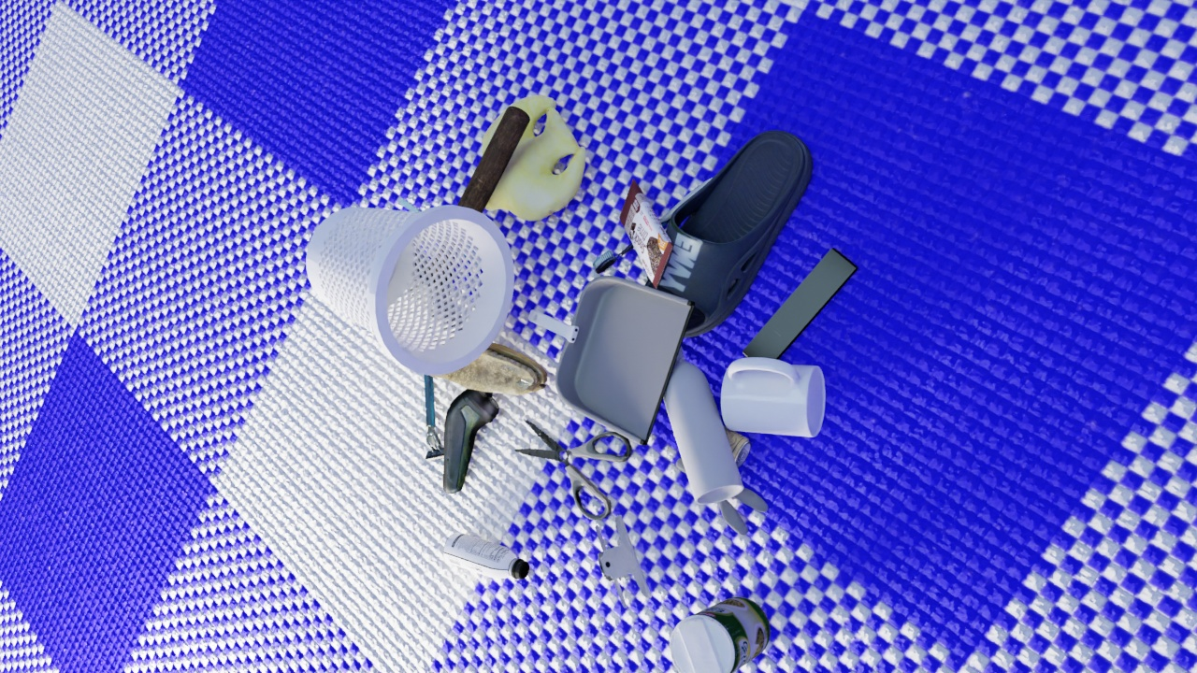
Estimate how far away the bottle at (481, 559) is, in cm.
108.1
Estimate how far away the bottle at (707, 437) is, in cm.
92.2
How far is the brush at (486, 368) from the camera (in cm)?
107.1
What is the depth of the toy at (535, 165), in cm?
109.7
